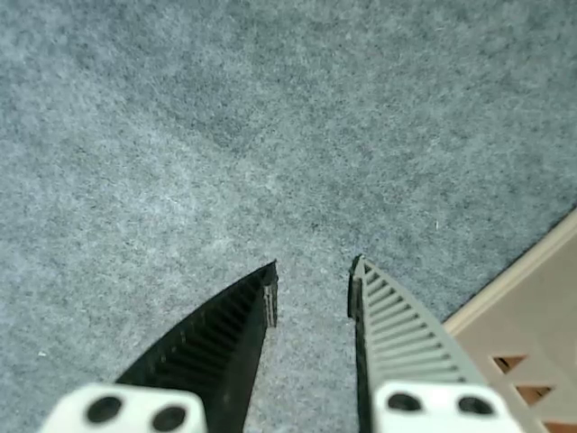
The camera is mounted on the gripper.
How far away does the point at (160, 81) sit from the point where this was shot in cm? Just the number.
14.2
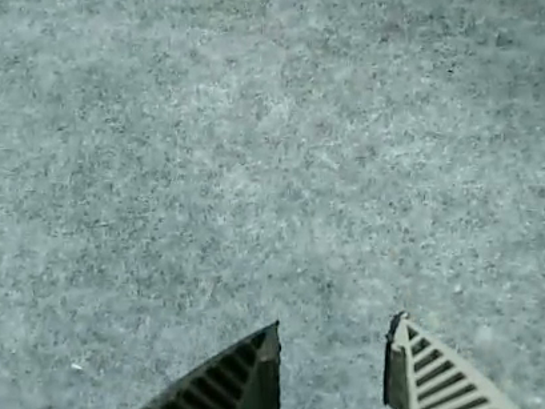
How far away does the point at (517, 305) sit from the point where this was shot in cm? Just the number.
14.1
